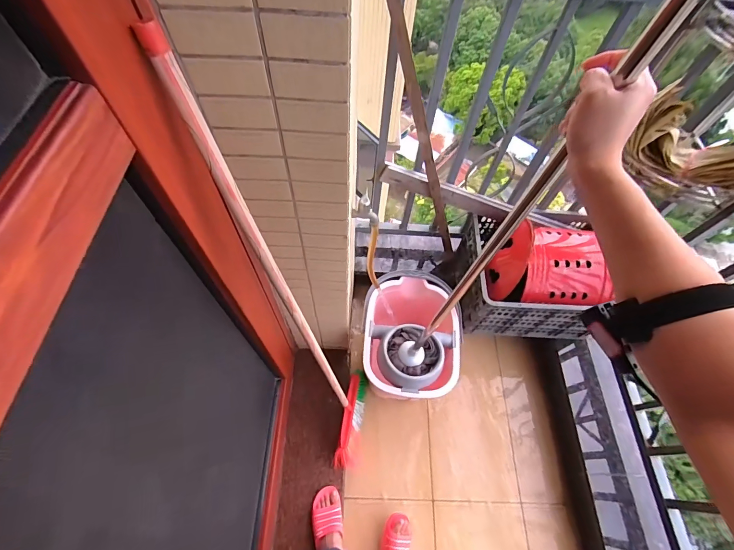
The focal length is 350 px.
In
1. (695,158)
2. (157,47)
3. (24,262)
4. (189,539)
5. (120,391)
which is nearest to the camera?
(24,262)

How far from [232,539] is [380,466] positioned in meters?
0.580

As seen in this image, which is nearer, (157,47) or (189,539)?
(157,47)

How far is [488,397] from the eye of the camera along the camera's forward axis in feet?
4.595

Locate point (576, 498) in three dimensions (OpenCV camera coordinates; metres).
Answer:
(0.704, 0.753, 1.184)

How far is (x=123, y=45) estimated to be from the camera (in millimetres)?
320

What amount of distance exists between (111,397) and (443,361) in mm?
859

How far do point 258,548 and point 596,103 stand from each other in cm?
129.0

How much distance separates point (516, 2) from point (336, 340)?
107.9cm

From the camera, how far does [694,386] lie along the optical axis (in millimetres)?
263

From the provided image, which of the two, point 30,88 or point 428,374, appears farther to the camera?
point 428,374

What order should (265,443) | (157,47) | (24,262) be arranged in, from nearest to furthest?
1. (24,262)
2. (157,47)
3. (265,443)

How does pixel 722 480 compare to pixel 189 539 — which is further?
pixel 189 539

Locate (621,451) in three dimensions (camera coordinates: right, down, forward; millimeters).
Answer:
(880, 611, 1218)

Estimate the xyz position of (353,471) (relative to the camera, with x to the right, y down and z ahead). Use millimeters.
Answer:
(-47, 704, 1265)

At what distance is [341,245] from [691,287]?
575 millimetres

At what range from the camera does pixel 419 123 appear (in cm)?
93.1

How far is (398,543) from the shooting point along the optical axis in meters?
1.093

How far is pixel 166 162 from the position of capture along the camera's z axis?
400mm

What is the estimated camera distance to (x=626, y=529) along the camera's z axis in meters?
1.159

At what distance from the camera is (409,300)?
1307mm

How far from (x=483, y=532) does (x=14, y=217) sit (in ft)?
4.780

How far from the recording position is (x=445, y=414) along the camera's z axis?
1354mm
